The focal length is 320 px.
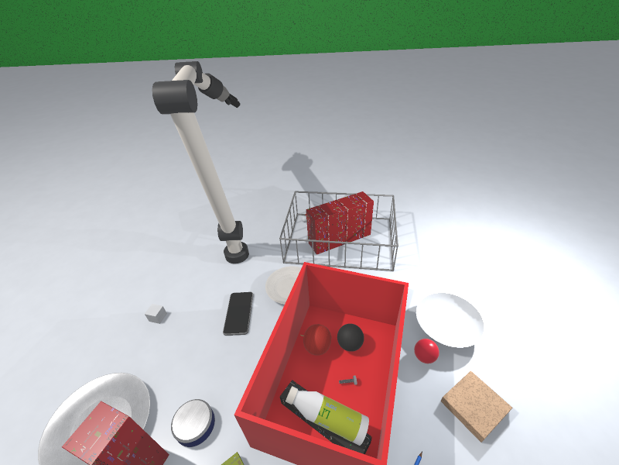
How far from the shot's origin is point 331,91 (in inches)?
93.53

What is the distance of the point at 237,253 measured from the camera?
106.5 cm

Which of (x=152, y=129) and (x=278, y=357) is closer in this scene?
(x=278, y=357)

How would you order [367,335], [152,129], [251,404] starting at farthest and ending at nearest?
[152,129], [367,335], [251,404]

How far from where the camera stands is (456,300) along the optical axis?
0.88 meters

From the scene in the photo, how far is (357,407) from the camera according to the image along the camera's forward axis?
717 millimetres

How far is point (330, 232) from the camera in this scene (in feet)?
3.46

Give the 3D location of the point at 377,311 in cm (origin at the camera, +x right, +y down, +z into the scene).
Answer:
(17.8, 20.6, 85.2)

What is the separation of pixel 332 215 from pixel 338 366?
439mm

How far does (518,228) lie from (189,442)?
1.18 metres

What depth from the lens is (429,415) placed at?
0.70 meters

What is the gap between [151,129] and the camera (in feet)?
6.52

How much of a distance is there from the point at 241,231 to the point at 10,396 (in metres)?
0.69

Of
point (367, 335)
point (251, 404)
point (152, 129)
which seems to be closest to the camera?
point (251, 404)

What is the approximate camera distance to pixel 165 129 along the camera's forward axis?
198.5cm

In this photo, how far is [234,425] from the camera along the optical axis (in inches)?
27.73

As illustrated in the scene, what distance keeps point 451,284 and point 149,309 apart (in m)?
0.88

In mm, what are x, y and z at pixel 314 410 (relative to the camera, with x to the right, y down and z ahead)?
(9, 334, 610)

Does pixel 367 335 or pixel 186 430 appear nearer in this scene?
pixel 186 430

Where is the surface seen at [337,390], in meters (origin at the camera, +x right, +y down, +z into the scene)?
(0.065, 0.363, 0.747)

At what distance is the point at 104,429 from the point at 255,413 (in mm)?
257

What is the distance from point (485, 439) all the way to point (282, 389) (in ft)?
1.43
